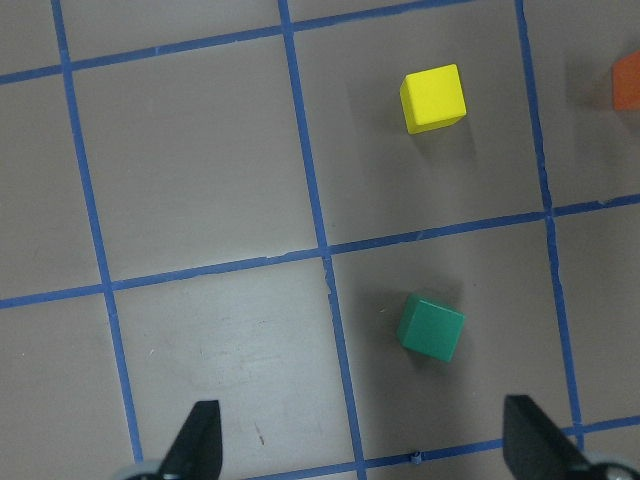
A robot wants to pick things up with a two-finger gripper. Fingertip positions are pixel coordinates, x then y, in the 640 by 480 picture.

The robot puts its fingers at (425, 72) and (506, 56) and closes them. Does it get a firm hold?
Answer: No

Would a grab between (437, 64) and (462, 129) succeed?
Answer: Yes

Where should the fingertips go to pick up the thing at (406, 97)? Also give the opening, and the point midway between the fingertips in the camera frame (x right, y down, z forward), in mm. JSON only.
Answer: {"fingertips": [[389, 105], [467, 98]], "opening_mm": 79, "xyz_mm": [107, -142, 470]}

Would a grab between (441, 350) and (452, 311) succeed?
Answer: No

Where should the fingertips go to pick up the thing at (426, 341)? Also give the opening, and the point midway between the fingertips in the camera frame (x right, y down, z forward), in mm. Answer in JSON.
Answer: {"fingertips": [[391, 340], [460, 303]], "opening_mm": 80, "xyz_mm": [106, 83, 477]}

